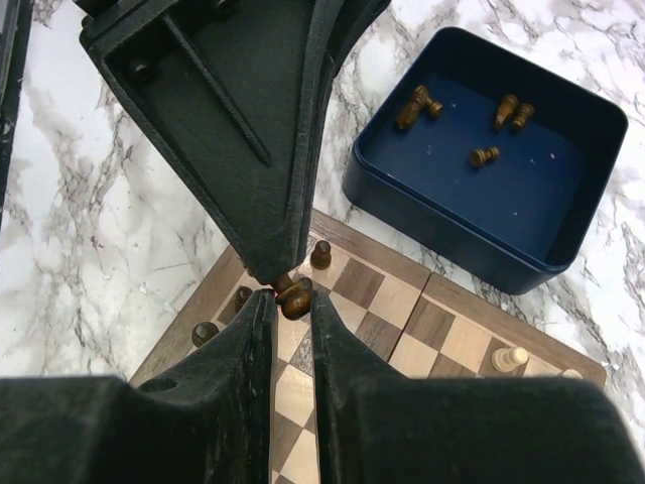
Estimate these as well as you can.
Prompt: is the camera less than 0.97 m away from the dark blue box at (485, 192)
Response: yep

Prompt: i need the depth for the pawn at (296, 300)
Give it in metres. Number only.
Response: 0.139

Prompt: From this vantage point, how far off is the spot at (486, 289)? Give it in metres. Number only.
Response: 0.362

